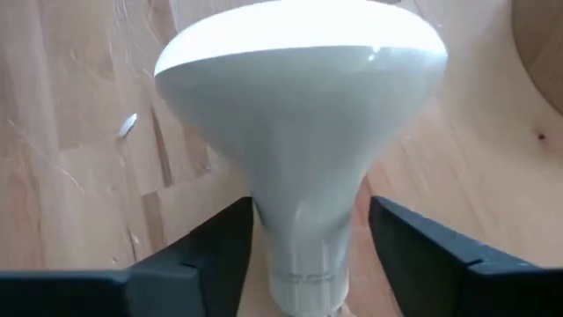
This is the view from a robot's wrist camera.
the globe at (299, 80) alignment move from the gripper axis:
0.008 m to the left and 0.050 m up
